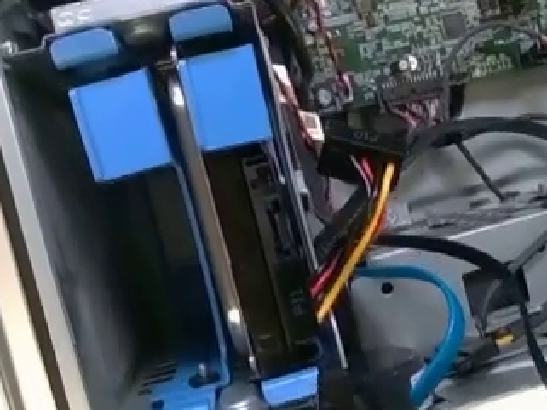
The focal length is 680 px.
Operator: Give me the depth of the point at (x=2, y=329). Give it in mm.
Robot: 343mm
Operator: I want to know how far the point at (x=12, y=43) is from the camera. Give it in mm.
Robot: 194mm
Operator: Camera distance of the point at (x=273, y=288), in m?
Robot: 0.195m
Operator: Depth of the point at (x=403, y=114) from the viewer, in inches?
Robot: 12.8in
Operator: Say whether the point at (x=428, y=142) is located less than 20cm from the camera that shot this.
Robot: nope
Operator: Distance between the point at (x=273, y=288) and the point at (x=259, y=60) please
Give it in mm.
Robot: 66mm
